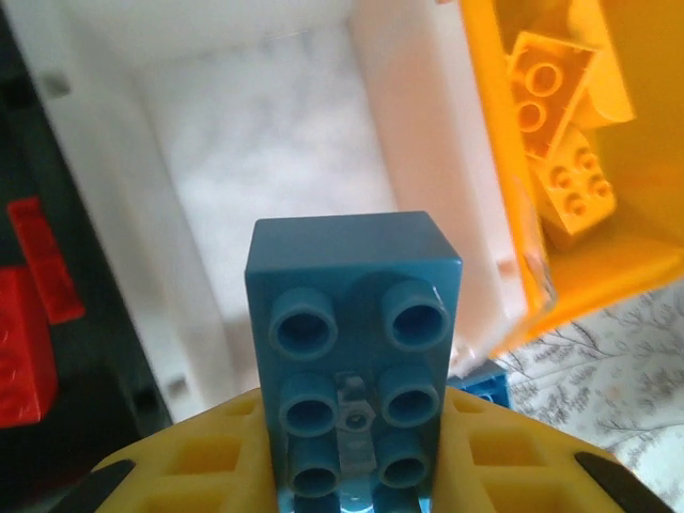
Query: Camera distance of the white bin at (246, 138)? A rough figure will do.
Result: 19 centimeters
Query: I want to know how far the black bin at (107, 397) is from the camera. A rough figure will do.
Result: 19 centimeters
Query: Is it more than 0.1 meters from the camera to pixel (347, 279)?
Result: No
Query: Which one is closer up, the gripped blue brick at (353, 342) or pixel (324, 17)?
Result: The gripped blue brick at (353, 342)
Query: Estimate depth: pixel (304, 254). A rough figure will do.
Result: 6 centimeters
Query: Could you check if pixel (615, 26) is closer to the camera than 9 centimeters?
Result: No
